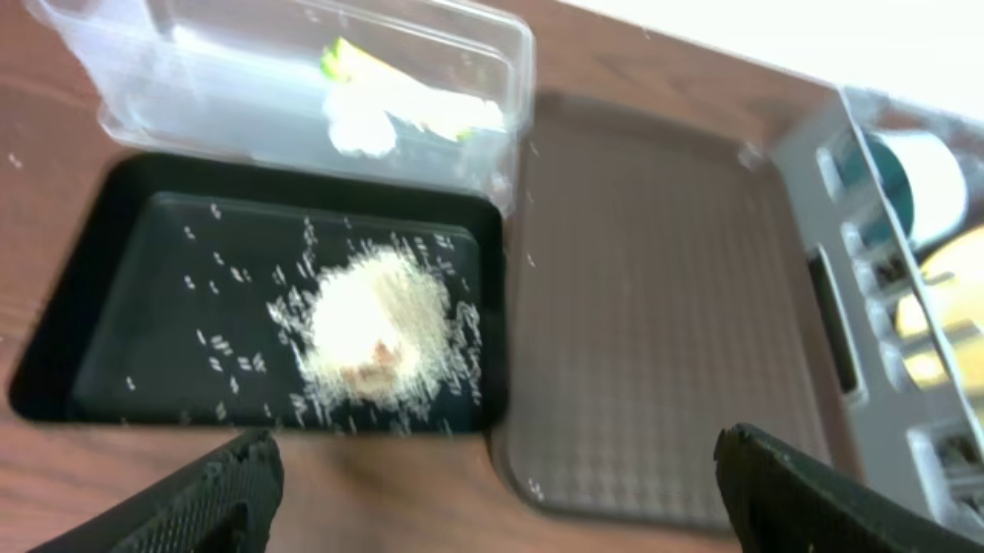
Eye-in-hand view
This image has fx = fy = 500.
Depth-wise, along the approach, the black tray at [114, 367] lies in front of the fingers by 0.175m.
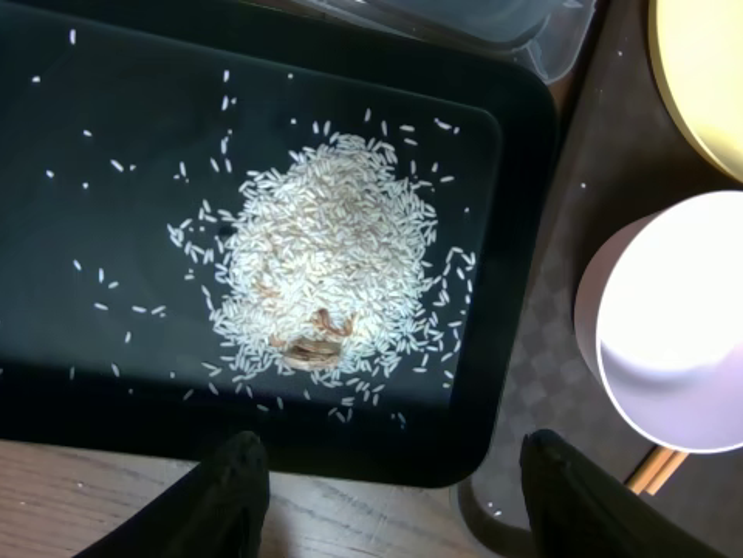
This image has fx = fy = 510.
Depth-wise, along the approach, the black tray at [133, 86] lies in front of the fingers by 0.165m.
